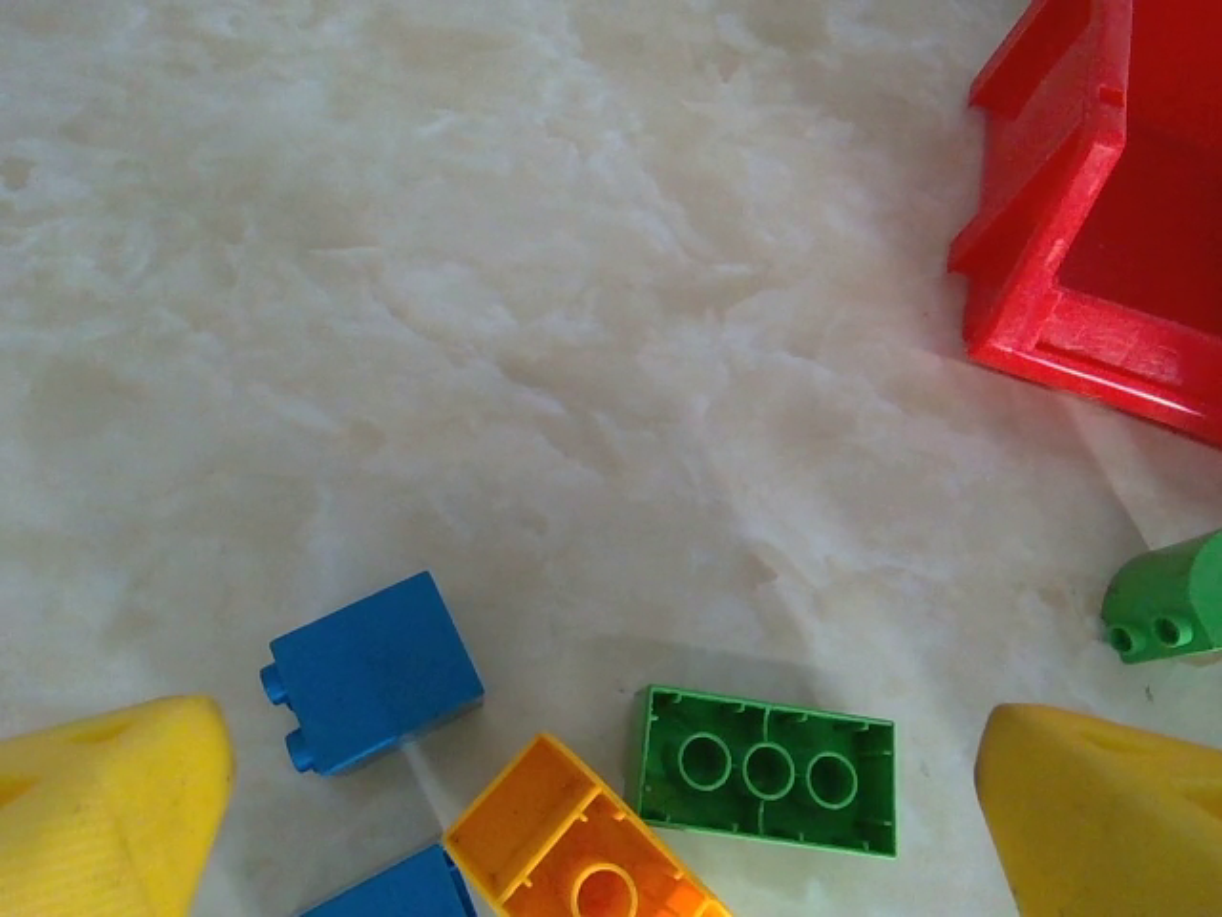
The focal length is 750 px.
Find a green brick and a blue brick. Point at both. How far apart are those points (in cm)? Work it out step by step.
Green brick: at (728, 765), depth ≈ 17.9 cm
Blue brick: at (379, 669), depth ≈ 16.7 cm
Difference in the image plane ≈ 8.4 cm
Depth difference = 17.9 - 16.7 = 1.2 cm
Straight-line distance = √(difference in the image plane² + depth difference²) = √(8.4² + 1.2²) = 8.5 cm
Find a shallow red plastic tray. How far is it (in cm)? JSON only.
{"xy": [1089, 253], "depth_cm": 28.8}
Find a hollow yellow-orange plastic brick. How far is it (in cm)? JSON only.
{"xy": [548, 845], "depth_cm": 14.9}
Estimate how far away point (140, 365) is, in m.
0.22
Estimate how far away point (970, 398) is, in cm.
25.7
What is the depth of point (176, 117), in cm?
25.5
